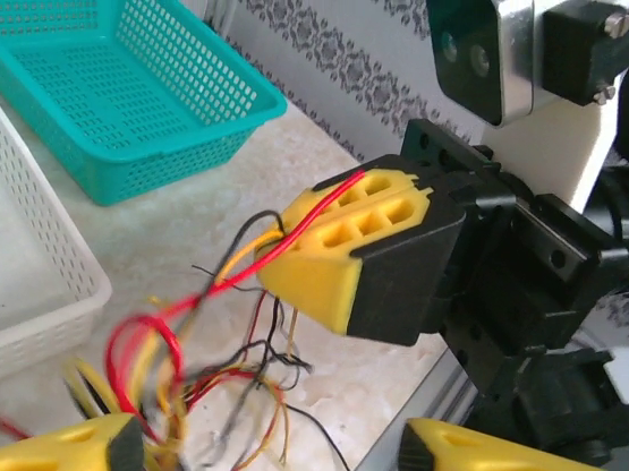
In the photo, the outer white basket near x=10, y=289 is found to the left of the gripper.
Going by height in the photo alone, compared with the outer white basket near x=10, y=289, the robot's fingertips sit lower.
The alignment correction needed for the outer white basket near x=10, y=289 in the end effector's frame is 221 millimetres to the left and 104 millimetres down.
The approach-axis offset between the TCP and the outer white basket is 263 millimetres.
